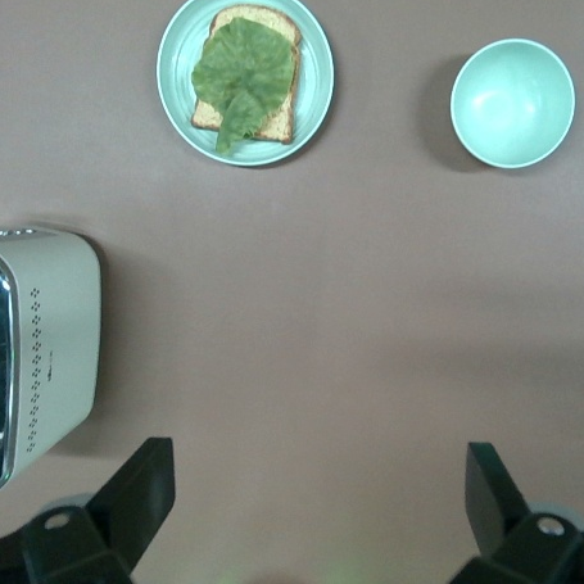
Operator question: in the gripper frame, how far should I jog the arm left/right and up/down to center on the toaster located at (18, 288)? 29.2 centimetres to the left; 3.1 centimetres up
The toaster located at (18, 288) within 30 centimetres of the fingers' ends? no
